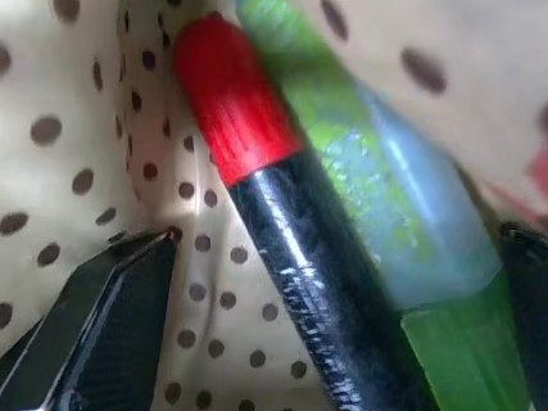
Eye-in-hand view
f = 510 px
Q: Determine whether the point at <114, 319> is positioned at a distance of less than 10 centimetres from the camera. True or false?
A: true
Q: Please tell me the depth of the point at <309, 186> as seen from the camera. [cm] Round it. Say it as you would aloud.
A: ten centimetres
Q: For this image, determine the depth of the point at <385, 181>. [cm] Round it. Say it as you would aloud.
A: nine centimetres
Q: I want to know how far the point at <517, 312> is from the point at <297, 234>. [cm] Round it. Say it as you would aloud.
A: four centimetres
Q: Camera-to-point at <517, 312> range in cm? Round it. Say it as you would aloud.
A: nine centimetres
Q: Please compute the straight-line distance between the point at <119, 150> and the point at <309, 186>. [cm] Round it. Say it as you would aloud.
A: three centimetres
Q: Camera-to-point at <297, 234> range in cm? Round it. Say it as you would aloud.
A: nine centimetres
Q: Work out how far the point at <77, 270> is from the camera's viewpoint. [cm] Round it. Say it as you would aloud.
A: eight centimetres
